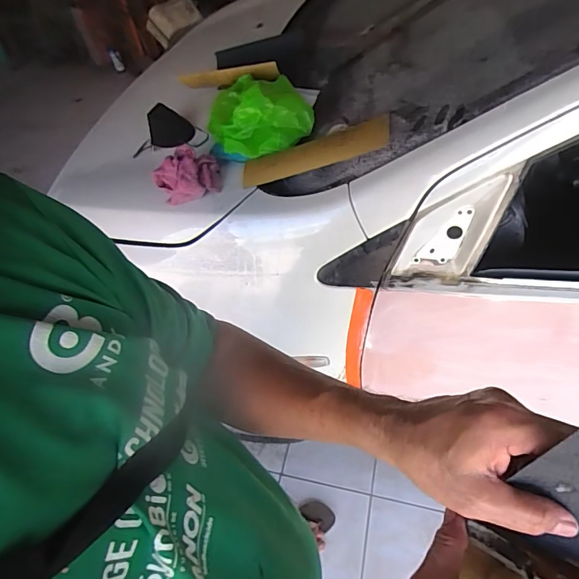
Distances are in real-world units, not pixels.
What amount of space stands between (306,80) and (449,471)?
101.1cm

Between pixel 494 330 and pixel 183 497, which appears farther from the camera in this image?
pixel 494 330

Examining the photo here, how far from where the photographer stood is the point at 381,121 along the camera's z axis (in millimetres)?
722

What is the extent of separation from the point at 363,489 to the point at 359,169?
3.584 ft

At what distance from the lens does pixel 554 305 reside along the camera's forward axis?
67.6 cm

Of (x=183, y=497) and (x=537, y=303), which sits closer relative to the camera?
(x=183, y=497)

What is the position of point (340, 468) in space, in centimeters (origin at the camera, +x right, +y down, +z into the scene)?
(17.2, 60.6, 143.1)

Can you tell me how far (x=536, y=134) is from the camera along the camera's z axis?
545 millimetres

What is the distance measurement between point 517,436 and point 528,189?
84.2 cm

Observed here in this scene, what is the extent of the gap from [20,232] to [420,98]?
0.654 metres

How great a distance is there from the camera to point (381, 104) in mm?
763

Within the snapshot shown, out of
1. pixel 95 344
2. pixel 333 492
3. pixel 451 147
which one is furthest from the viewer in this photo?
pixel 333 492

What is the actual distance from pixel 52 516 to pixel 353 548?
52.29 inches

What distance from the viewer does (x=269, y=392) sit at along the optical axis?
38.4 cm

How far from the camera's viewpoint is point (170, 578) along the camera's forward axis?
0.253 m

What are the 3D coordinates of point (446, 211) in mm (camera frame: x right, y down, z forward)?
(241, -120, 650)

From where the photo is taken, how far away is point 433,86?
27.16 inches

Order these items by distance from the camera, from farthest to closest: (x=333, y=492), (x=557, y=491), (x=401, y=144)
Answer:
(x=333, y=492) → (x=401, y=144) → (x=557, y=491)

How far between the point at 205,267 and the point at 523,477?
2.220 ft

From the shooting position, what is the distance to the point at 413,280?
0.739 meters

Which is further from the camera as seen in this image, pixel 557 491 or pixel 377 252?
pixel 377 252

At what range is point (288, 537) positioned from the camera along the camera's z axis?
0.369 m

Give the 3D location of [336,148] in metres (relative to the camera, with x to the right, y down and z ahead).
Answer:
(0.083, -0.250, 0.747)
